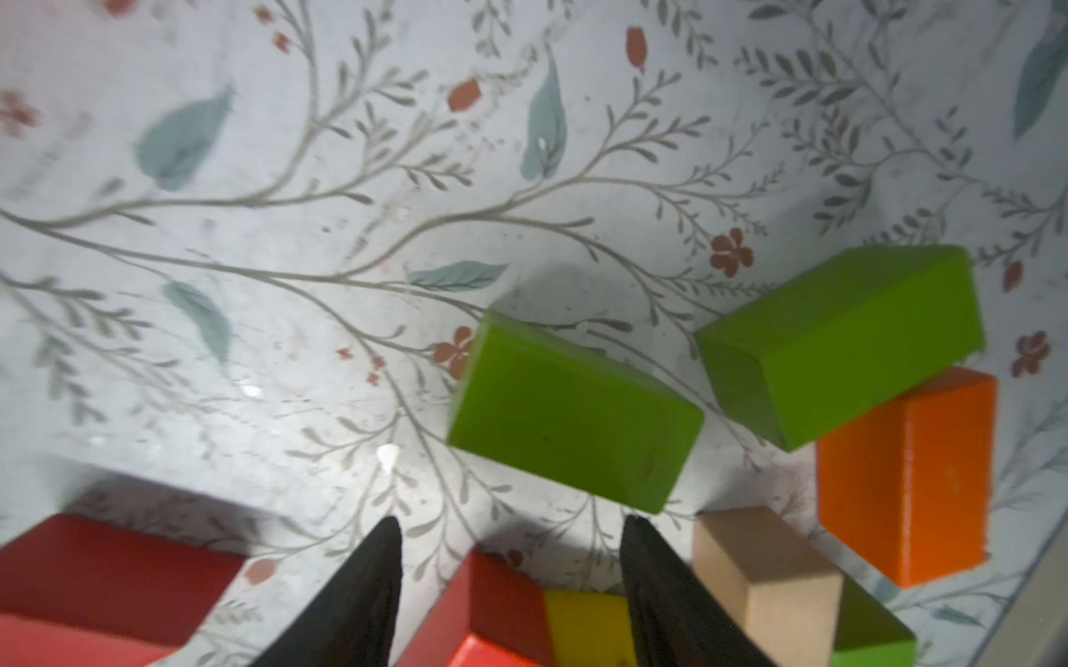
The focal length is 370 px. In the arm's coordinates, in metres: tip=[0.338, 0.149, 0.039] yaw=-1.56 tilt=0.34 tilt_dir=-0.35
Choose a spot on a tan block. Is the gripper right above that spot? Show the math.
Tan block: pixel (765, 575)
Where the gripper would land: (508, 475)
Offset right in the picture ≈ 0.075 m
Offset up in the picture ≈ -0.020 m
Picture right, in the arm's axes = (cos(yaw), sin(yaw)) = (cos(-1.56), sin(-1.56)) = (0.011, -1.000)
Picture up, in the arm's axes = (-sin(yaw), cos(yaw)) = (1.000, 0.011)
Move = offset right × picture right + offset up × picture up = 0.075 × (0.011, -1.000) + (-0.020) × (1.000, 0.011) = (-0.019, -0.075) m
New position = tip + move = (0.338, 0.149) + (-0.019, -0.075) = (0.319, 0.074) m
Distance to move = √((-0.019)² + (-0.075)²) = 0.077 m
Lined up (within 0.02 m)? 0.077 ≥ 0.02, so no
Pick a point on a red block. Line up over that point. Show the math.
Red block: pixel (109, 596)
Where the gripper would land: (508, 475)
Offset right in the picture ≈ -0.105 m
Offset up in the picture ≈ -0.015 m
Picture right, in the arm's axes = (cos(yaw), sin(yaw)) = (cos(-1.56), sin(-1.56)) = (0.011, -1.000)
Picture up, in the arm's axes = (-sin(yaw), cos(yaw)) = (1.000, 0.011)
Move = offset right × picture right + offset up × picture up = -0.105 × (0.011, -1.000) + (-0.015) × (1.000, 0.011) = (-0.016, 0.105) m
New position = tip + move = (0.338, 0.149) + (-0.016, 0.105) = (0.322, 0.254) m
Distance to move = √((-0.016)² + 0.105²) = 0.106 m
Lined up to begin with (within 0.02 m)? 0.106 ≥ 0.02, so no
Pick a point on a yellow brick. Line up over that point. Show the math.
Yellow brick: pixel (587, 617)
Where the gripper would land: (508, 475)
Offset right in the picture ≈ 0.027 m
Offset up in the picture ≈ -0.045 m
Picture right, in the arm's axes = (cos(yaw), sin(yaw)) = (cos(-1.56), sin(-1.56)) = (0.011, -1.000)
Picture up, in the arm's axes = (-sin(yaw), cos(yaw)) = (1.000, 0.011)
Move = offset right × picture right + offset up × picture up = 0.027 × (0.011, -1.000) + (-0.045) × (1.000, 0.011) = (-0.045, -0.027) m
New position = tip + move = (0.338, 0.149) + (-0.045, -0.027) = (0.293, 0.122) m
Distance to move = √((-0.045)² + (-0.027)²) = 0.052 m
Lined up to begin with (within 0.02 m)? 0.052 ≥ 0.02, so no
